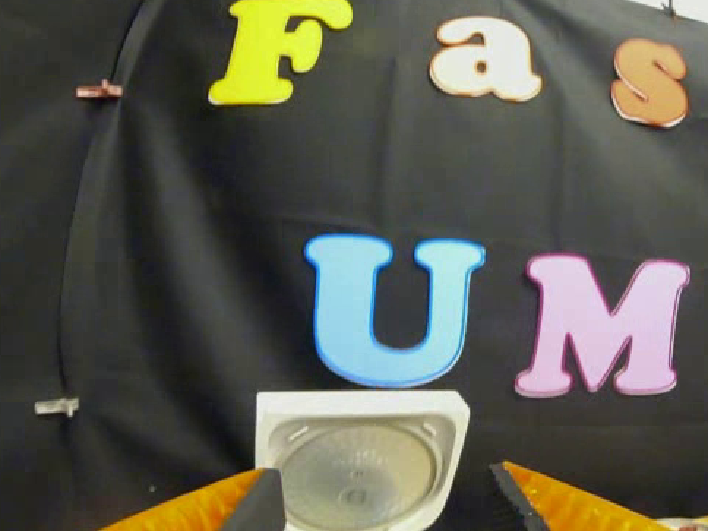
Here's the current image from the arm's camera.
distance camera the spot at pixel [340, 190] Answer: 87.5 cm
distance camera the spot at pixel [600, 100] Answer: 82.9 cm
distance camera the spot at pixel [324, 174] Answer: 87.9 cm
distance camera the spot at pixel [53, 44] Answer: 71.7 cm
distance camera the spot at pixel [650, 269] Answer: 76.7 cm
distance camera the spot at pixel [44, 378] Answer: 76.2 cm
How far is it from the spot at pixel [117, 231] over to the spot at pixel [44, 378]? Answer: 37.8 cm
